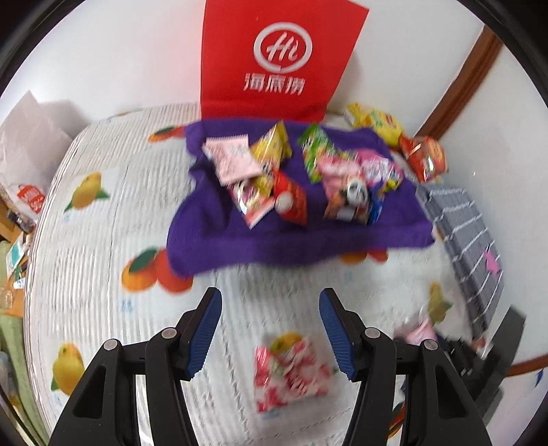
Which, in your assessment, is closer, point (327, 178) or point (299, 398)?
point (299, 398)

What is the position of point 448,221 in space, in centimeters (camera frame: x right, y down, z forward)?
(33.0, -3.2, 28.7)

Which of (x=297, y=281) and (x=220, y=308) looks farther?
(x=297, y=281)

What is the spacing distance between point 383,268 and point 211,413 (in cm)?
25.8

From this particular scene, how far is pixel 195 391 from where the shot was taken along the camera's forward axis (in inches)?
5.68

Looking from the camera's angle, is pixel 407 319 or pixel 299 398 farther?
pixel 407 319

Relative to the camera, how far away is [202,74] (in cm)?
22.2

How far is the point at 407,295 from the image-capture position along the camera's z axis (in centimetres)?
23.3

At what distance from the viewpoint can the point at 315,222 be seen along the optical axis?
0.25 meters

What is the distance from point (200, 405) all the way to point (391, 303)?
24.2cm

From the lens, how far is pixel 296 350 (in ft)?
0.56

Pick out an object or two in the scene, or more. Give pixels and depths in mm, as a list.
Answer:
- red paper bag [284,59]: 220 mm
- purple towel [274,240]: 194 mm
- red-and-white strawberry packet [291,373]: 155 mm

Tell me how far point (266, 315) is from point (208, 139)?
23.2 cm

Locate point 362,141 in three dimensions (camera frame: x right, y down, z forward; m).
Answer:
(0.173, -0.181, 0.338)

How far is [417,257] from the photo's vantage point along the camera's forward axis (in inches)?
10.53

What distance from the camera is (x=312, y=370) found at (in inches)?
6.31

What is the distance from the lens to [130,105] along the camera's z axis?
0.986 ft

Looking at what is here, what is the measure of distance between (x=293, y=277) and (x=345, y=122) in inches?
15.72
